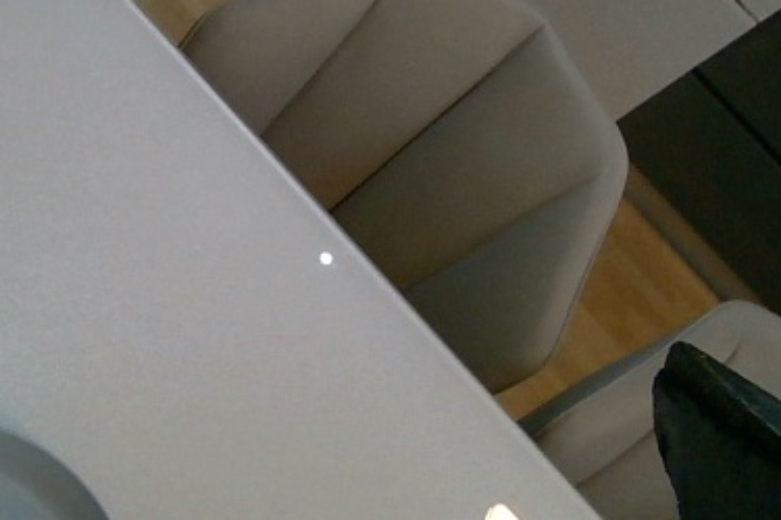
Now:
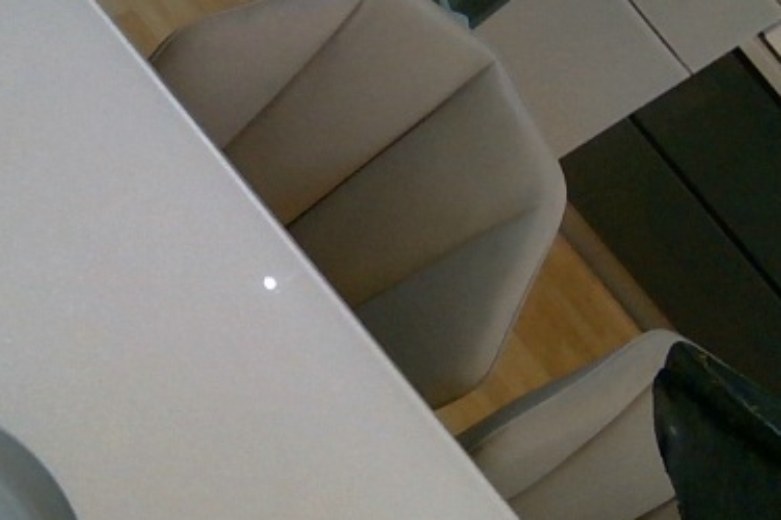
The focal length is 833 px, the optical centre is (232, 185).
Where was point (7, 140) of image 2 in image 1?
[33, 137]
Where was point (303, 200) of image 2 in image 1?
[346, 183]
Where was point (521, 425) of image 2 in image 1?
[588, 406]
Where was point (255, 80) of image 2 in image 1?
[291, 58]
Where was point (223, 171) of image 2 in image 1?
[261, 156]
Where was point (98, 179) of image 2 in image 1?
[130, 173]
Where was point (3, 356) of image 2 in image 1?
[36, 363]
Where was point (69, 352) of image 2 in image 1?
[106, 355]
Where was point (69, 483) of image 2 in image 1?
[110, 493]
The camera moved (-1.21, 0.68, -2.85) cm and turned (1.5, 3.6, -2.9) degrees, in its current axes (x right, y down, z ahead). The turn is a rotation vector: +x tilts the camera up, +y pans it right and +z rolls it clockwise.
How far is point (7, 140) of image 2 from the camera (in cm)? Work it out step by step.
In image 1: (33, 137)
Lens distortion: small
With the camera's turn undone = (33, 137) rotated by (-1.5, -3.6, 2.9) degrees = (-21, 147)
Parallax in x = -21 − 7 = -28 px
Pixels from centre = -21 − 232 = -253 px
Depth = (focal length × move right − pixels from centre × move ahead) / parallax = (833 × (-1.21) − (-253) × (-2.85)) / (-28) = (-1007.93 − 721.05) / (-28) = -1728.98 / (-28) = 61.7 cm
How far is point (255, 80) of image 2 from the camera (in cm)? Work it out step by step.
In image 1: (291, 58)
Lens distortion: small
With the camera's turn undone = (291, 58) rotated by (-1.5, -3.6, 2.9) degrees = (244, 82)
Parallax in x = 244 − 255 = -11 px
Pixels from centre = 244 − 232 = 12 px
Depth = (focal length × move right − pixels from centre × move ahead) / parallax = (833 × (-1.21) − 12 × (-2.85)) / (-11) = (-1007.93 − (-34.2)) / (-11) = -973.73 / (-11) = 88.5 cm
